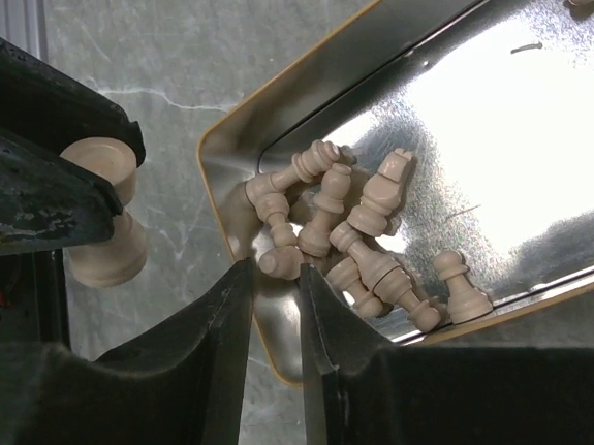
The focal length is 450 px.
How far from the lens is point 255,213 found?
0.215m

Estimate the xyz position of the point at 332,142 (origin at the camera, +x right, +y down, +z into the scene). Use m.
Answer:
(0.016, -0.037, 0.207)

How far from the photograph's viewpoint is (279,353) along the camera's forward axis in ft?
0.592

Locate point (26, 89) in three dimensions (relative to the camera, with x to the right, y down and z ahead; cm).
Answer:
(-4.6, -2.2, 7.4)

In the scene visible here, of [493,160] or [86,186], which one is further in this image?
[493,160]

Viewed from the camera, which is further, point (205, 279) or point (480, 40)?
point (205, 279)

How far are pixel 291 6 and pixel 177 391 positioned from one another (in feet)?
0.748

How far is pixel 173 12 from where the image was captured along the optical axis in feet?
0.916

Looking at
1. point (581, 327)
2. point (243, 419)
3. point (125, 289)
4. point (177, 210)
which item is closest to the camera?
point (581, 327)

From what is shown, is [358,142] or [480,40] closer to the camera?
[480,40]

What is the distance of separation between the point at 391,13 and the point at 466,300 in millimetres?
113

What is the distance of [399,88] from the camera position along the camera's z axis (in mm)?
201

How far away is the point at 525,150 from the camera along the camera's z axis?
0.577 feet

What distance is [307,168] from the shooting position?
0.680ft

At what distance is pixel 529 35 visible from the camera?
0.175 meters

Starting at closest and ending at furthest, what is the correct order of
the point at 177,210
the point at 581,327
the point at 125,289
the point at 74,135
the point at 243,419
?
the point at 74,135 < the point at 581,327 < the point at 243,419 < the point at 177,210 < the point at 125,289

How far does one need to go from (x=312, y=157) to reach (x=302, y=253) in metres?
0.044

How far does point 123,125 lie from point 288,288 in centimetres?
12.6

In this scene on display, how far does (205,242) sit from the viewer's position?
26.1cm

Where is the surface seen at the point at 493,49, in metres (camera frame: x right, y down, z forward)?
(0.080, -0.071, 0.182)

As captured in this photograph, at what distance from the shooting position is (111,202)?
0.250 feet

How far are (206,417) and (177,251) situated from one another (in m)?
0.216

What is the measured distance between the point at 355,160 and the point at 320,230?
1.45 inches
